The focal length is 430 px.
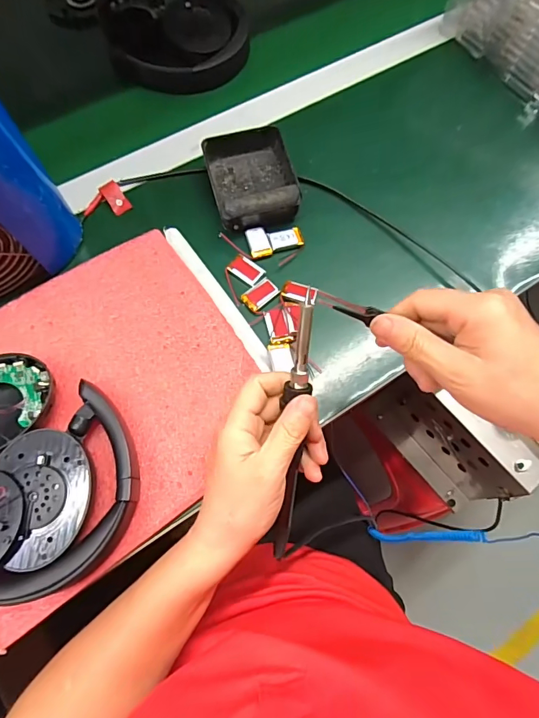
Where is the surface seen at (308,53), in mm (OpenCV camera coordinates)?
(48, -376, 531)

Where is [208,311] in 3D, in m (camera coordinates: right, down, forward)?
(-0.053, -0.041, 0.377)

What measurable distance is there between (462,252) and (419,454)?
0.347 meters

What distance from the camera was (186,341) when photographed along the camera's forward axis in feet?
1.203

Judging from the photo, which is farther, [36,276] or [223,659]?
[36,276]

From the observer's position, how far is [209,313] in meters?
0.376

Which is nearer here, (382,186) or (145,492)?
(145,492)

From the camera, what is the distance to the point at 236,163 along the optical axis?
0.437 meters

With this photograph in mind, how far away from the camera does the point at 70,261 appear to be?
15.60 inches

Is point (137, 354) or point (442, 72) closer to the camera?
point (137, 354)

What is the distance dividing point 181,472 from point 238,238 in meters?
0.220

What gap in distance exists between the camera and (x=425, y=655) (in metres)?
0.268

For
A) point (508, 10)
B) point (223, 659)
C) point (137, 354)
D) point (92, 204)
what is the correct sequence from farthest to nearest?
point (508, 10), point (92, 204), point (137, 354), point (223, 659)

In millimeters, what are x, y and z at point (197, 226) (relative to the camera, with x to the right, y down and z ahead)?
(-70, -128, 417)

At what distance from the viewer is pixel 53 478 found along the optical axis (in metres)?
0.297

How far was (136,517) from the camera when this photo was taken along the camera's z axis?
316 millimetres

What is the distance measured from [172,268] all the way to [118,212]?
8.7 cm

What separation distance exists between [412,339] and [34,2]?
604mm

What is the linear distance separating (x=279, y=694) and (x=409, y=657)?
0.083 m

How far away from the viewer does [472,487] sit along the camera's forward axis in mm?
638

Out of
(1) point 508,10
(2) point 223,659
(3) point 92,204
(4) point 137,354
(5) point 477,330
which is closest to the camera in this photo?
(5) point 477,330

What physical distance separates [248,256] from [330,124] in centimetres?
18.9

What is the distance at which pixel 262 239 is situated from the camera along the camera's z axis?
1.334 feet
